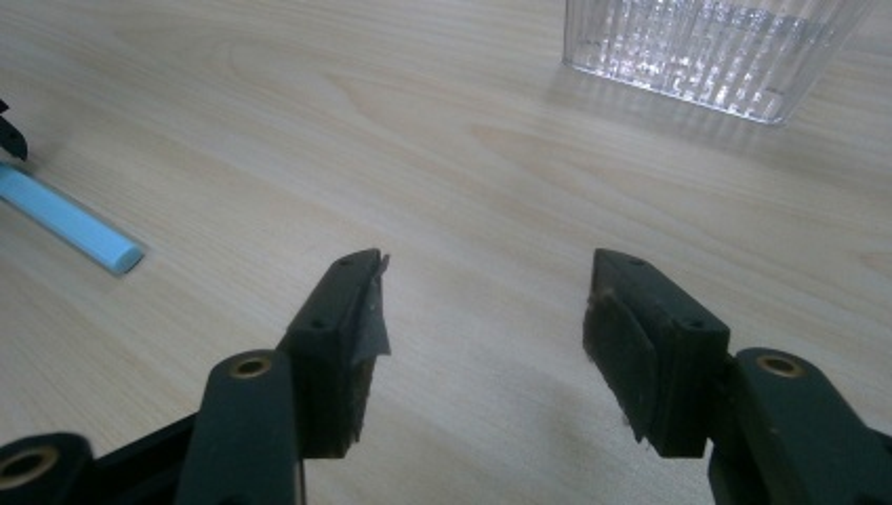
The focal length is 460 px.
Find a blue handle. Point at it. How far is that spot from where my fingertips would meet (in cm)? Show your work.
Where the fingertips would meet: at (481, 279), depth ≈ 11.2 cm
Blue handle: at (68, 224), depth ≈ 18.7 cm
Ahead = object depth - fingertip depth = 18.7 - 11.2 = 7.5 cm
Right of the fingertips ≈ -16.5 cm
Down from the fingertips ≈ -1.8 cm
Straight-line distance = sqrt(ahead^2 + right^2 + down^2) = sqrt(7.5^2 + (-16.5)^2 + (-1.8)^2) = 18.2 cm
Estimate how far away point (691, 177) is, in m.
0.174
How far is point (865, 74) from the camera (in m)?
0.195
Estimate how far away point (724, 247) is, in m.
0.157
